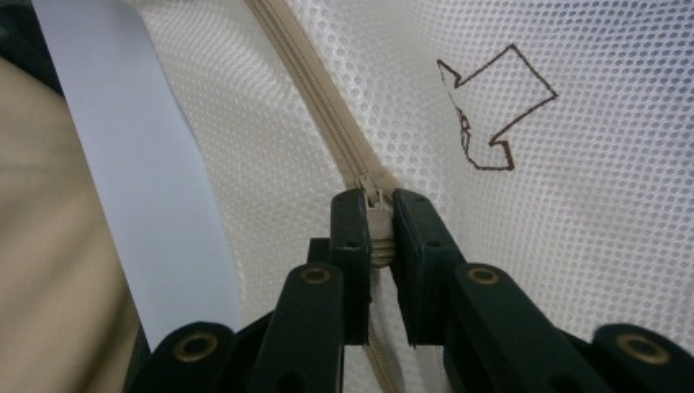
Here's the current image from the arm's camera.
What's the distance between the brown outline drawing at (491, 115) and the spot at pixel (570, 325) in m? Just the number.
0.099
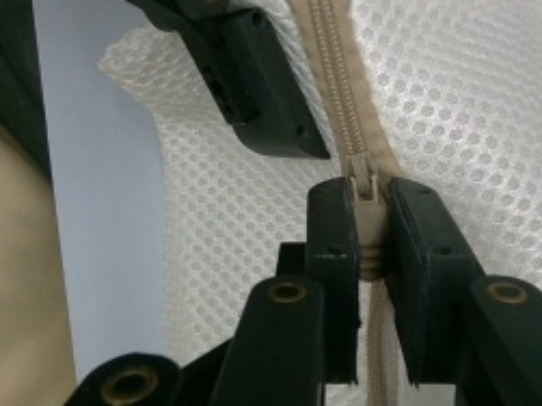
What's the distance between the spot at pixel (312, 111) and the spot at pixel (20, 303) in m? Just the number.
0.171
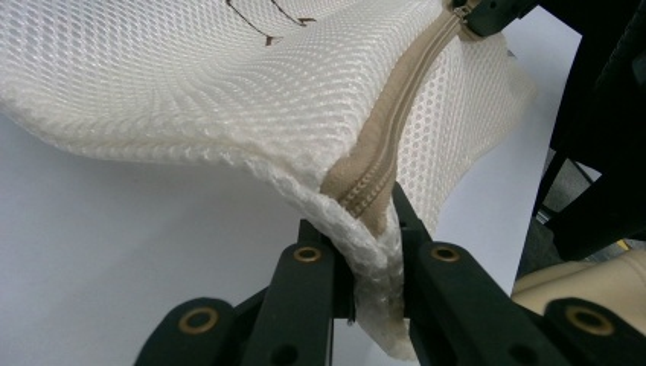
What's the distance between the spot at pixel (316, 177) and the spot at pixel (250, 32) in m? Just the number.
0.146
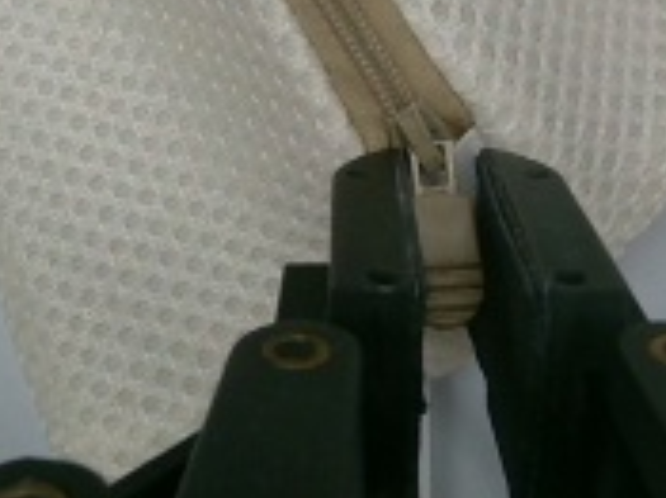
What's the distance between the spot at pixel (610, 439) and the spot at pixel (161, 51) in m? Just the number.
0.071
